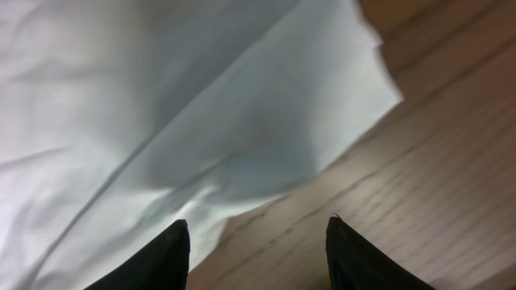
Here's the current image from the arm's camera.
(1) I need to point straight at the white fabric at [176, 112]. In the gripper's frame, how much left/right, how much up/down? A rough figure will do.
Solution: The in-plane displacement from the gripper axis to the white fabric at [176, 112] amounts to 0.03 m left and 0.04 m up.
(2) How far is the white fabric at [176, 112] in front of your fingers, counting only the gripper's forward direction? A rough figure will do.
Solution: 0.04 m ahead.
